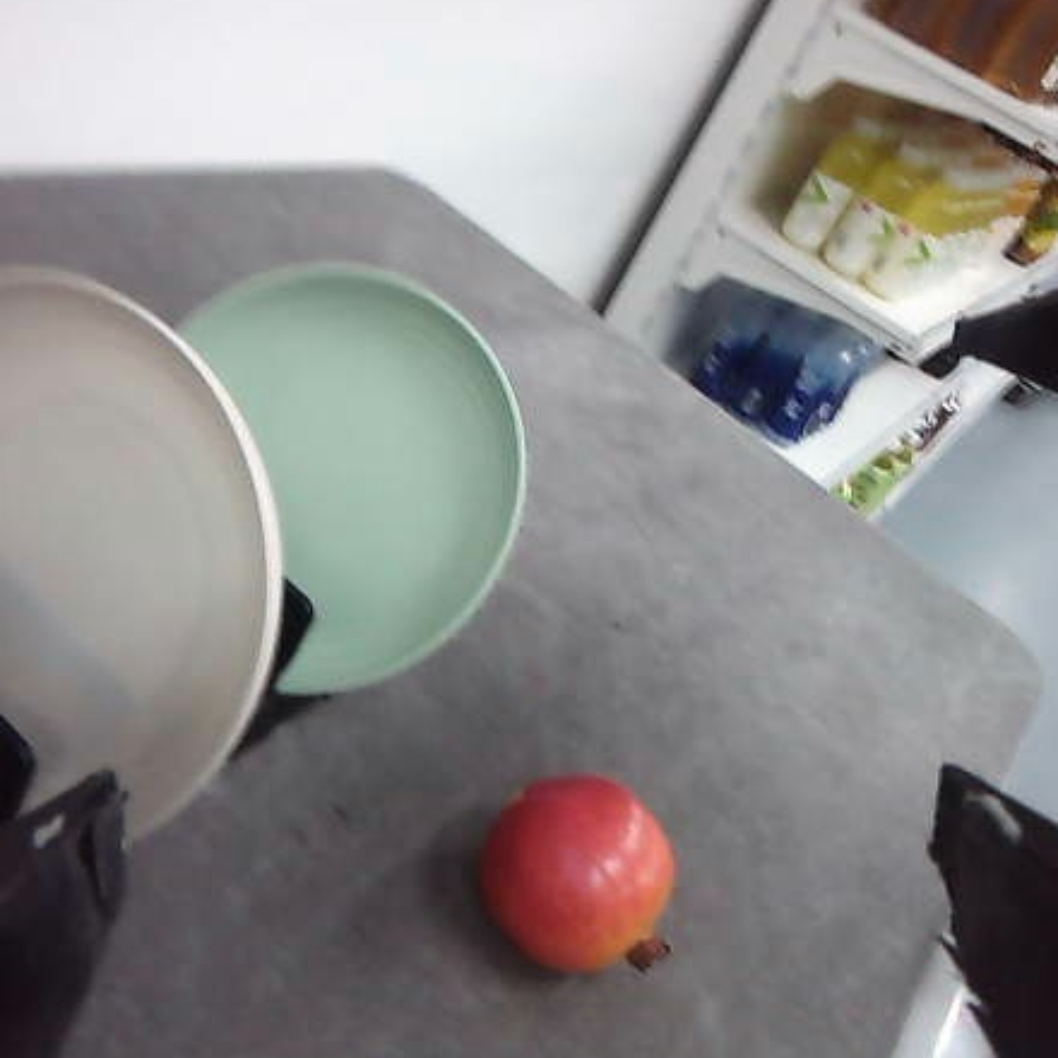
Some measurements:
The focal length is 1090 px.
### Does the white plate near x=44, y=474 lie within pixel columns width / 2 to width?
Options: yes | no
no

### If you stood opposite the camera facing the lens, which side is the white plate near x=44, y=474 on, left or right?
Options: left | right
right

